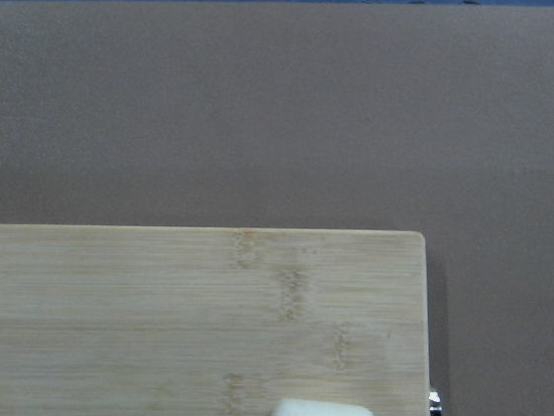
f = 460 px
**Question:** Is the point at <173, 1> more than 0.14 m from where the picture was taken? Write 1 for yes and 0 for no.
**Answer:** 1

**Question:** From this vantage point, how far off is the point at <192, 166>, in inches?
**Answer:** Approx. 7.7 in

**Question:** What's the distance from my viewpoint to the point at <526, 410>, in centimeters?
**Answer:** Approx. 17.6 cm

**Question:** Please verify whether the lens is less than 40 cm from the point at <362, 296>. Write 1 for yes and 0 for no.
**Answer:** 1

